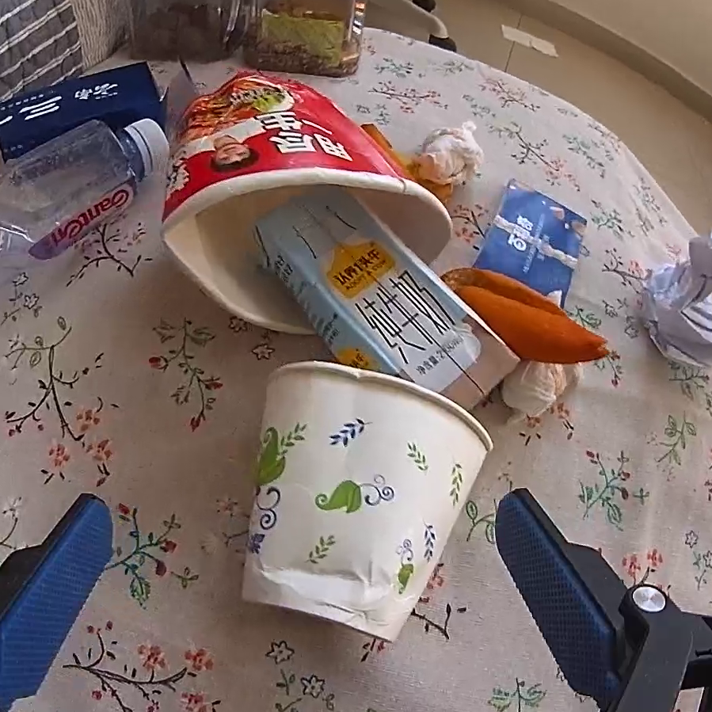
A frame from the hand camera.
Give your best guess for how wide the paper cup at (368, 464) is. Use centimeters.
6.8cm
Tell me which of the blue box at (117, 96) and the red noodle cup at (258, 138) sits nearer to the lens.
the red noodle cup
